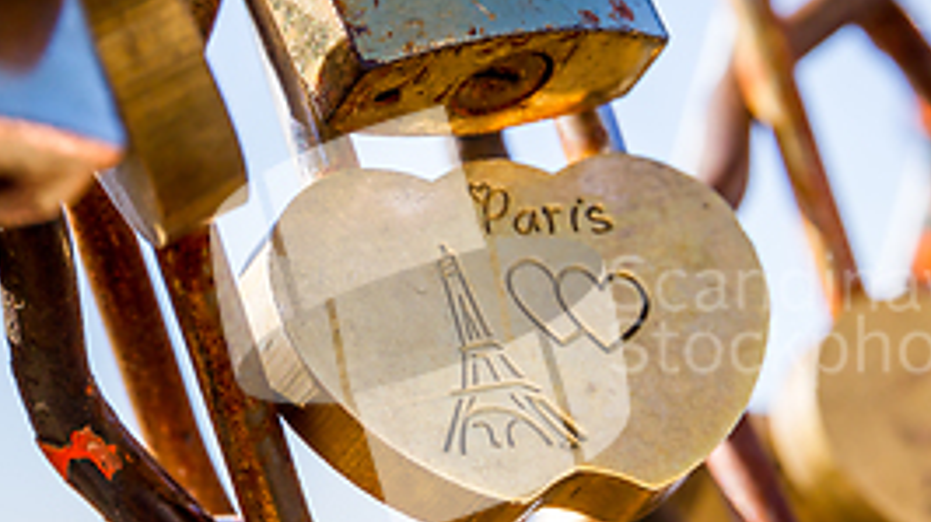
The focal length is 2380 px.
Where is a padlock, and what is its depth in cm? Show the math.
Position in the image: (509, 331)
Opposite edges: (257, 331), (761, 338)
Size in the image = √((761 - 257)² + (338 - 331)²) = 504 px
Actual size ≈ 4.0 cm
Depth = focal length × actual size / size in the image = 2380 × 4.0 / 504 = 18.9 cm
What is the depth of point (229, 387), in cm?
18.7
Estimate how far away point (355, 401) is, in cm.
18.0
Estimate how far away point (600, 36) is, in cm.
19.1
